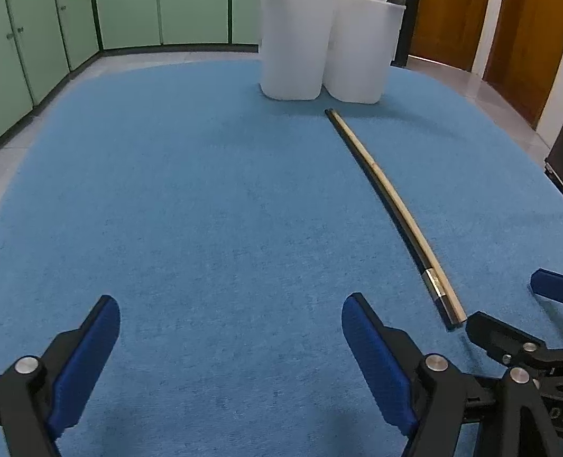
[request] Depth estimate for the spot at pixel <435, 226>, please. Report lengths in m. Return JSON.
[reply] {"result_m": 0.220}
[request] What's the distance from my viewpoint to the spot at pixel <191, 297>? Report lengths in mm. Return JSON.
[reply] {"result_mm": 163}
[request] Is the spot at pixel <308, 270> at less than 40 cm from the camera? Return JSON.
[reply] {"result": true}
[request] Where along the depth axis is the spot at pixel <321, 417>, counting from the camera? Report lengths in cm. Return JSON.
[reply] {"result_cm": 12.9}
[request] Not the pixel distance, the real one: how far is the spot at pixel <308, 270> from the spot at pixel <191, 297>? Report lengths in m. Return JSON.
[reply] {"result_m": 0.067}
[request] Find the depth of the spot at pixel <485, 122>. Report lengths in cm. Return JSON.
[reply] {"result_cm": 37.3}
